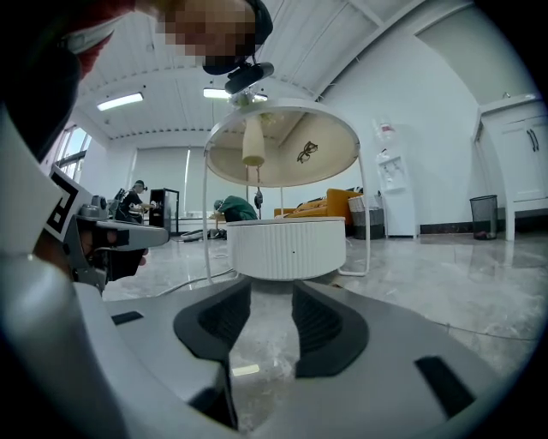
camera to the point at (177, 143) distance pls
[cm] about 298.7cm
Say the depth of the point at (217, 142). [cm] about 33.8cm
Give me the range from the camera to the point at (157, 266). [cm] about 52.3cm
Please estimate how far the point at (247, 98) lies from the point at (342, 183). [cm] about 187.5cm
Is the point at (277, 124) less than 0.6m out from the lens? yes
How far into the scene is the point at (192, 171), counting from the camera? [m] about 3.287m
